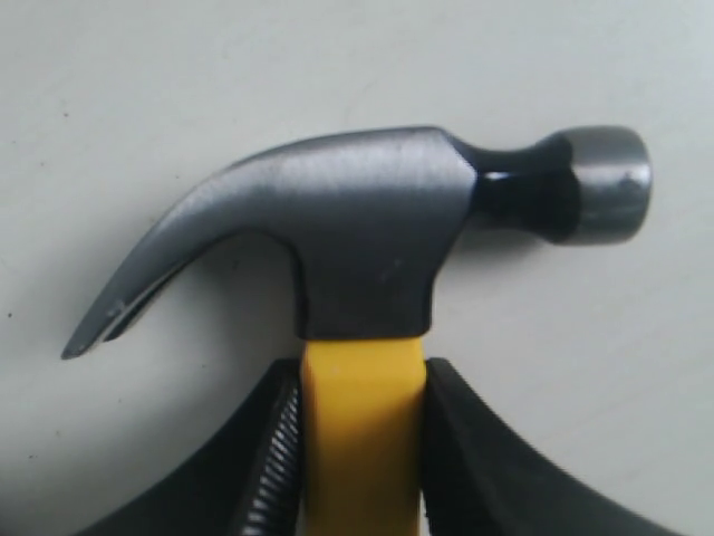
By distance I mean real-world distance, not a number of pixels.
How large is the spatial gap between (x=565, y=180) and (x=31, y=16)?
0.11 metres

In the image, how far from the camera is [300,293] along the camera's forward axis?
0.10m

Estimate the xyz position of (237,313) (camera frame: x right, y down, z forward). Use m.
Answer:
(-0.026, 0.015, 0.121)

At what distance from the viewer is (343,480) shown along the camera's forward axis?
0.344 feet

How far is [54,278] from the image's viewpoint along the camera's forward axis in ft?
0.39

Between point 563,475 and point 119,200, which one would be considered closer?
point 563,475

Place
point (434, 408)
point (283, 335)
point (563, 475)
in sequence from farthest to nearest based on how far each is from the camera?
point (283, 335) > point (434, 408) > point (563, 475)

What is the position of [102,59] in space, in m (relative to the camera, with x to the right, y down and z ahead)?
(-0.052, -0.038, 0.114)

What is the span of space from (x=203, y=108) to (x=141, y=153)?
0.02 m

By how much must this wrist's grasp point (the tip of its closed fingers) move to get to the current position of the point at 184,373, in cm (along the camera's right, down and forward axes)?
(-3.9, -0.6, 0.2)

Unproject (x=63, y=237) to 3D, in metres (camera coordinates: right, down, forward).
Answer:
(-0.062, -0.002, 0.118)

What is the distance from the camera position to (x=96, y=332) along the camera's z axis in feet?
0.33

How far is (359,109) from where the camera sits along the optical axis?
0.12 m

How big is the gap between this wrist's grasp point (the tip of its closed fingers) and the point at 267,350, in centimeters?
2.4

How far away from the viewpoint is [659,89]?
118 millimetres

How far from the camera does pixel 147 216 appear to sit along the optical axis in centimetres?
11.8

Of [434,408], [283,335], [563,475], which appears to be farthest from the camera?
[283,335]

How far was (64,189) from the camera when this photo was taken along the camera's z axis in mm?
117

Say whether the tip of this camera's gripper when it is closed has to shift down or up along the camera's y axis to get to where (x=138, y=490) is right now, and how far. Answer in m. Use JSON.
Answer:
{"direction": "down", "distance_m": 0.021}

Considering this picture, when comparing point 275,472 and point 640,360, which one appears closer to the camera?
point 275,472

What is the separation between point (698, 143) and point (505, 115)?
42mm

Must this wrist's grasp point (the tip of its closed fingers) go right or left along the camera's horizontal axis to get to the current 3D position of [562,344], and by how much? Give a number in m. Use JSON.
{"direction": "right", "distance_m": 0.045}

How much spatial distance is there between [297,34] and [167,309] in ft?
0.21

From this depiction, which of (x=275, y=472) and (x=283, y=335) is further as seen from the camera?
(x=283, y=335)

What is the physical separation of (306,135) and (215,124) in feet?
0.06

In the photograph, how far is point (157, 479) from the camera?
0.410 ft

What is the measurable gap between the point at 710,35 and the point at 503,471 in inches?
4.00
